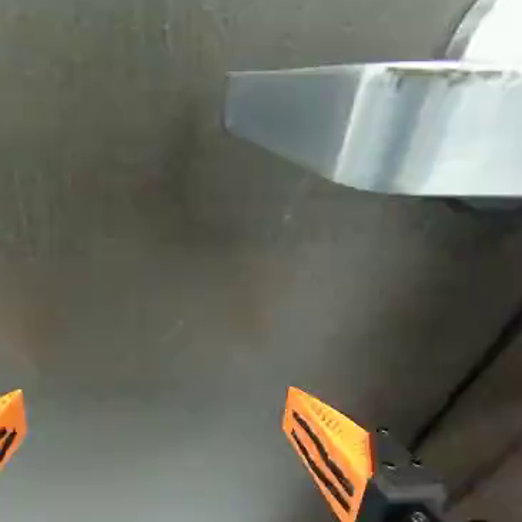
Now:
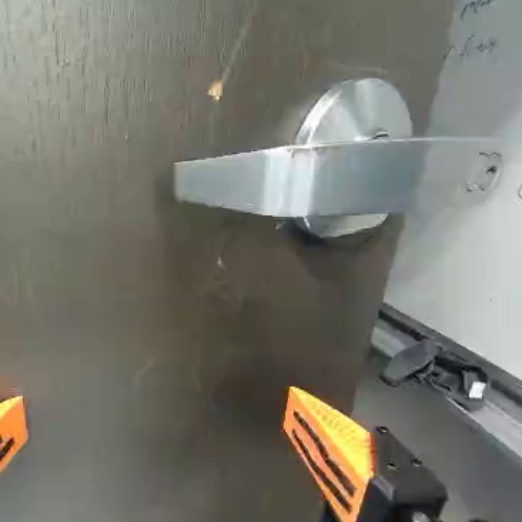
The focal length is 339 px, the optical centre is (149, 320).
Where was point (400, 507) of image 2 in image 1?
on the gripper
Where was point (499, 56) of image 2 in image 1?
out of view
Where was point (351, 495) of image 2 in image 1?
on the gripper
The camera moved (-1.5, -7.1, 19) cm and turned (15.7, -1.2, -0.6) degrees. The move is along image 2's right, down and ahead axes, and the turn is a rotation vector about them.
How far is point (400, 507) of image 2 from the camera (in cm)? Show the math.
In image 1: it moves with the camera, so can't triangulate
Estimated depth ≈ 10.9 cm
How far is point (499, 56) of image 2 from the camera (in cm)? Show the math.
In image 1: out of view, so can't triangulate
Estimated depth ≈ 48.8 cm
